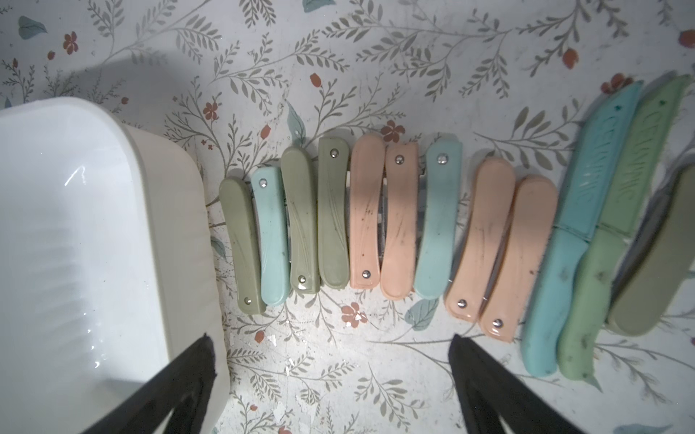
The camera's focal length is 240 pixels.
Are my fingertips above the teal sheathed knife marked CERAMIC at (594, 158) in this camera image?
No.
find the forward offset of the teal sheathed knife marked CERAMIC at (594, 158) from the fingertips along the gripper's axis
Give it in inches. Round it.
3 in.
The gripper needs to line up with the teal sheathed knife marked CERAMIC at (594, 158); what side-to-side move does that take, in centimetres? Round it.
Right by 15 cm.
